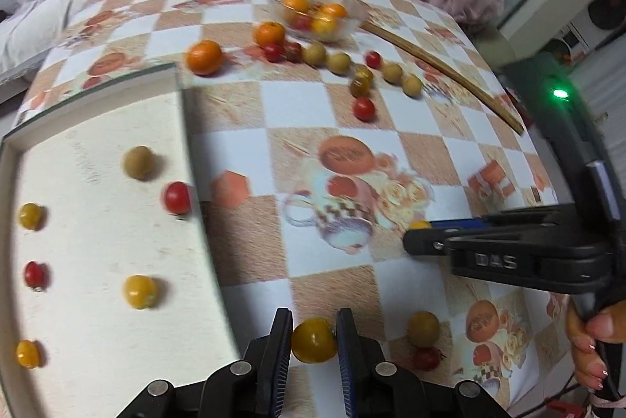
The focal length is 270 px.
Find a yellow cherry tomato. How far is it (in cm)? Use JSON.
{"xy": [313, 338], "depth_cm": 11.1}
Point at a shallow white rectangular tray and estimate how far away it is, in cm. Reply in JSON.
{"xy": [108, 230], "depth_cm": 15.9}
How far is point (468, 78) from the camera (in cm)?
34.1
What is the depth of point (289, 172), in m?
0.211
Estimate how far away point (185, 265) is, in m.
0.171
